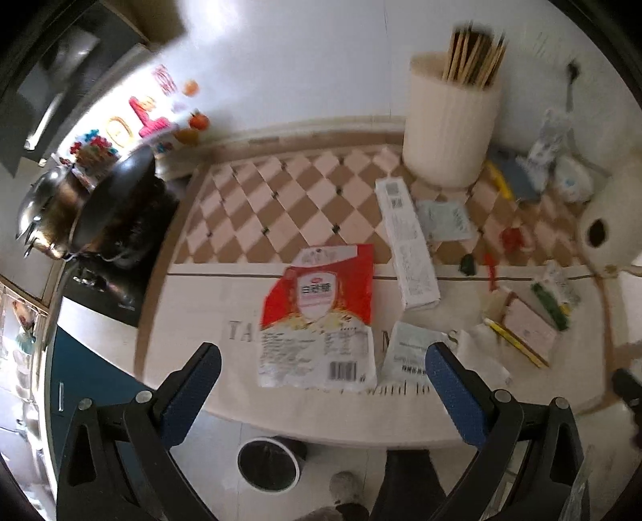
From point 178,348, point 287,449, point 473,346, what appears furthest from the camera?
point 287,449

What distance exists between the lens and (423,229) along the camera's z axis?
13.15 inches

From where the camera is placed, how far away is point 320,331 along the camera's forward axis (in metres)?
0.302

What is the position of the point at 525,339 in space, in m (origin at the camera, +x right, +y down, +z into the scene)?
(0.265, 0.093, 0.226)

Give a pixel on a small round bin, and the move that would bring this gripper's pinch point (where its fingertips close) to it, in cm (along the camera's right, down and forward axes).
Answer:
(269, 465), offset (-21.1, 74.9, 58.8)

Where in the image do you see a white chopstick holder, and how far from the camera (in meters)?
(450, 136), 0.276 meters

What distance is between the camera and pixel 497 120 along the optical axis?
339mm

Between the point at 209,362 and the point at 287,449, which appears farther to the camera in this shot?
the point at 287,449

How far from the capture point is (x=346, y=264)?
333 millimetres

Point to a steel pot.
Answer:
(40, 207)

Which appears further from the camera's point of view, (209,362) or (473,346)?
(473,346)

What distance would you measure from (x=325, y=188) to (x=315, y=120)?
0.580 feet

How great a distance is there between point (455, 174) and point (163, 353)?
554 mm

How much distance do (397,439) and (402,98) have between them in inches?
21.51

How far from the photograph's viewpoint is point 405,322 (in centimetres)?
28.6

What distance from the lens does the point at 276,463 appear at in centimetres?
73.3

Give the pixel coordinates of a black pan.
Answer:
(116, 200)

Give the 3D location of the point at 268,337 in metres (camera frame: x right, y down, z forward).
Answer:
(-0.072, 0.092, 0.310)

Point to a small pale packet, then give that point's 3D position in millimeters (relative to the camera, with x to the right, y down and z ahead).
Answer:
(409, 353), at (105, 102, 268)

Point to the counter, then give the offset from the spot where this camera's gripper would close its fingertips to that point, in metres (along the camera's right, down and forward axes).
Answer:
[201,321], offset (-0.186, 0.047, 0.206)

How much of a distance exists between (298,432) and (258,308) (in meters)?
0.176

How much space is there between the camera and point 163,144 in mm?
493

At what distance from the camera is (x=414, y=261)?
12.00 inches
